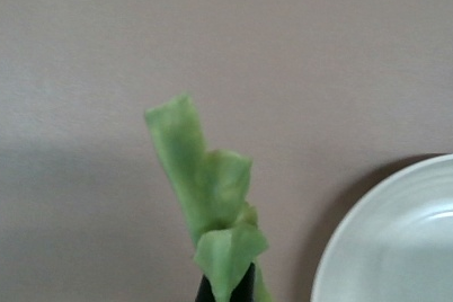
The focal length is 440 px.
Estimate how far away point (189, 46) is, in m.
0.287
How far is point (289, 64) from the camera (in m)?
0.286
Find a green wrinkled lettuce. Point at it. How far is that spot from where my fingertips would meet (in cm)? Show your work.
Where the fingertips would meet: at (229, 300), depth ≈ 16.4 cm
Green wrinkled lettuce: at (210, 180), depth ≈ 14.1 cm
Forward = object depth - fingertip depth = 14.1 - 16.4 = -2.3 cm
Right of the fingertips ≈ -0.5 cm
Down from the fingertips ≈ -4.8 cm
Total distance = √(forward² + right² + down²) = √((-2.3)² + (-0.5)² + (-4.8)²) = 5.3 cm
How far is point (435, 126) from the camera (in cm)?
28.4
